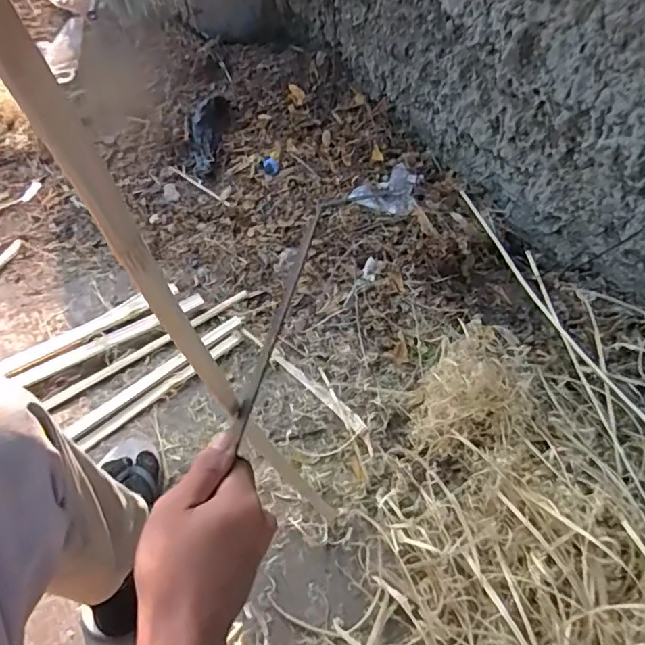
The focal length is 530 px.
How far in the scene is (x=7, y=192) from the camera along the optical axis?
3.869 ft

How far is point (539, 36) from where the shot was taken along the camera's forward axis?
85.9 centimetres

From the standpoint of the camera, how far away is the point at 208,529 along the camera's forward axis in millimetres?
322

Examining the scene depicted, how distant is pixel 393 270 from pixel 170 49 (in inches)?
33.18

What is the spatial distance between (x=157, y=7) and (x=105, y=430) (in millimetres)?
1060

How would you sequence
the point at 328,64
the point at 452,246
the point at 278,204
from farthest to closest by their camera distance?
1. the point at 328,64
2. the point at 278,204
3. the point at 452,246

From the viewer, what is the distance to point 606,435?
31.03 inches

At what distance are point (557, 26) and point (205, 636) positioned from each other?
93.7 centimetres

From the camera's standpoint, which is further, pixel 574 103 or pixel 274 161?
pixel 274 161

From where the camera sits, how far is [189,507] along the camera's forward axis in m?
0.33

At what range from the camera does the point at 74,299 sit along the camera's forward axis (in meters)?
1.01

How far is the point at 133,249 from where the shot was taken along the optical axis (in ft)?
0.80

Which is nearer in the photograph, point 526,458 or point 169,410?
point 526,458

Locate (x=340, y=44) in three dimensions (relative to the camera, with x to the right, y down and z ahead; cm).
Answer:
(4.2, -65.6, 125.8)

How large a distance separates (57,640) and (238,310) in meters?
0.56

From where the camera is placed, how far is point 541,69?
34.73 inches

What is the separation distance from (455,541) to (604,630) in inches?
7.69

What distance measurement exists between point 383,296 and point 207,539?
2.285 ft

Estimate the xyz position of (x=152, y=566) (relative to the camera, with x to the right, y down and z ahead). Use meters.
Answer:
(-0.099, 0.142, 0.310)

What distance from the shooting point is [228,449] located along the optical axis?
14.32 inches

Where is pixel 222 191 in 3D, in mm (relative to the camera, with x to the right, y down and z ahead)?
(-213, -280, 1138)

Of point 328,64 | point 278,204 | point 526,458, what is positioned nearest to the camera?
point 526,458

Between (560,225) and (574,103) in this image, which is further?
(560,225)
